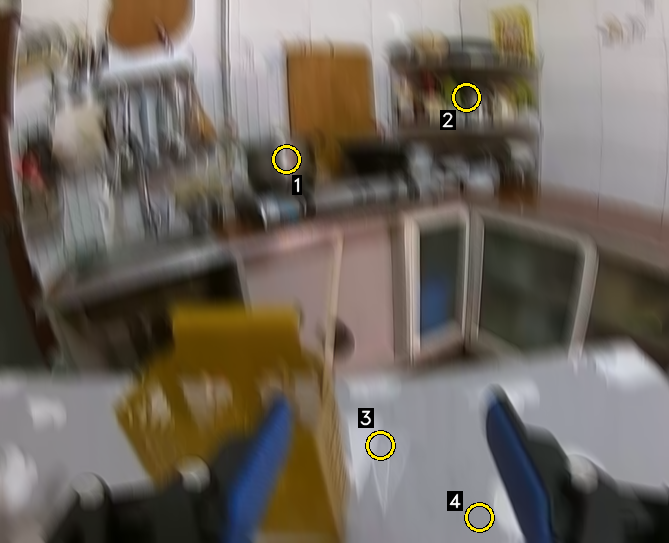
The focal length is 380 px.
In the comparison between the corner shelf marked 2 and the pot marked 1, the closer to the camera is the pot.
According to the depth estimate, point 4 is 0.24 meters from the camera.
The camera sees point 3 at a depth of 0.34 meters.
